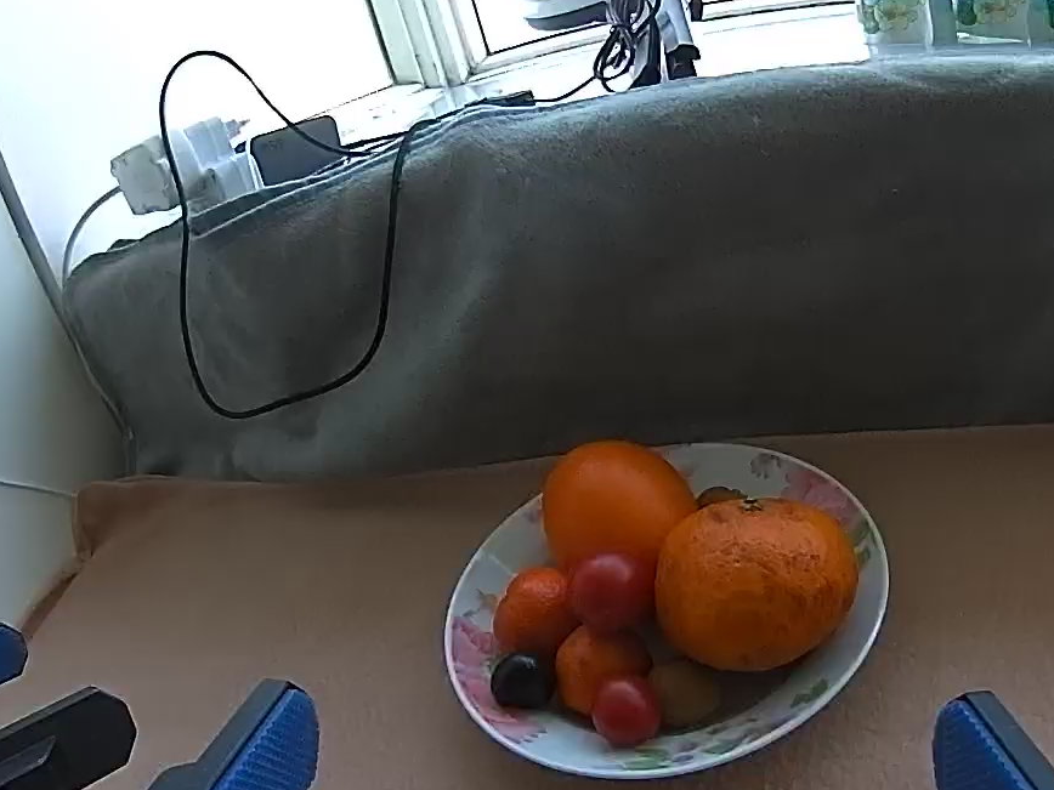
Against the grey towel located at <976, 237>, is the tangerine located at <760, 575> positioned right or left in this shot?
left

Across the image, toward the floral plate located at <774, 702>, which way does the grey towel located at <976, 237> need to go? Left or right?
left

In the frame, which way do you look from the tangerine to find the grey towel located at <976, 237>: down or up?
up

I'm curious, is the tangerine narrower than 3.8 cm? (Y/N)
N.

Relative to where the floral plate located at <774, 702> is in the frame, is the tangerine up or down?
up

